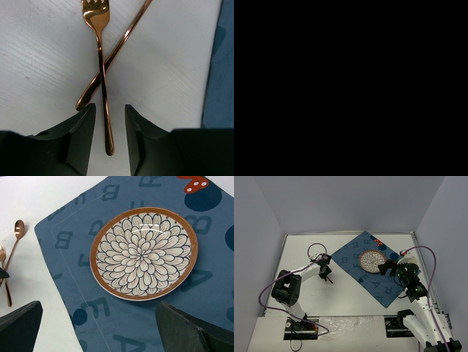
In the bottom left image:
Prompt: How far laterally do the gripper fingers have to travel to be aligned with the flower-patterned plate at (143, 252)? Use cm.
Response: 9.4 centimetres right, roughly.

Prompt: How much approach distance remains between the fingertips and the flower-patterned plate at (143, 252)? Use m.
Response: Around 0.217 metres to go.

